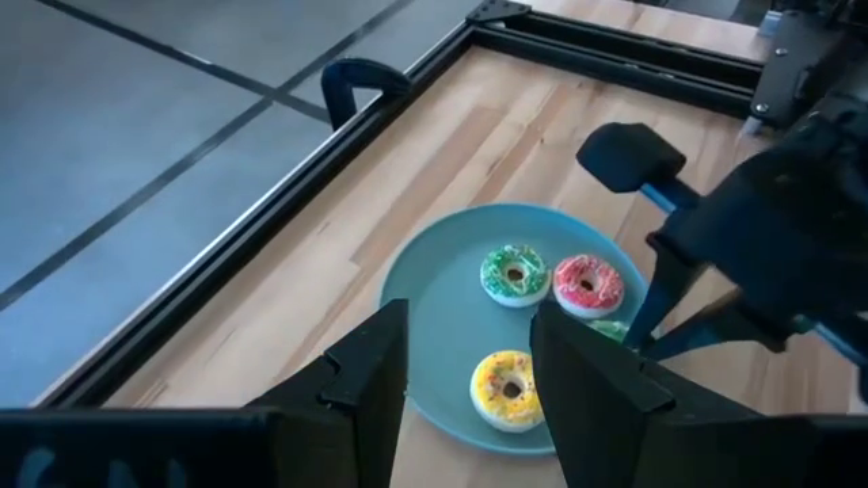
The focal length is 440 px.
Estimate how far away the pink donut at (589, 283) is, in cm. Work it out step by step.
Actual size ≈ 4.7 cm
Edges: (554, 286), (623, 286)
Apparent size = 623 − 554 = 69 px
Distance from the camera = focal length × actual size / apparent size = 440 × 4.7 / 69 = 30.0 cm
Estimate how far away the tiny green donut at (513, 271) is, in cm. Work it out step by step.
Actual size ≈ 4.8 cm
Edges: (486, 290), (544, 261)
Apparent size = √((544 − 486)² + (290 − 261)²) = 65 px
Distance from the camera = focal length × actual size / apparent size = 440 × 4.8 / 65 = 32.5 cm
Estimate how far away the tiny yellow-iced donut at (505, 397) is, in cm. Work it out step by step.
Actual size ≈ 4.8 cm
Edges: (496, 353), (512, 431)
Apparent size = √((512 − 496)² + (431 − 353)²) = 80 px
Distance from the camera = focal length × actual size / apparent size = 440 × 4.8 / 80 = 26.4 cm
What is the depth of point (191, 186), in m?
1.827
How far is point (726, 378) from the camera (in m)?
0.281
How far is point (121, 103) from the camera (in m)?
2.244
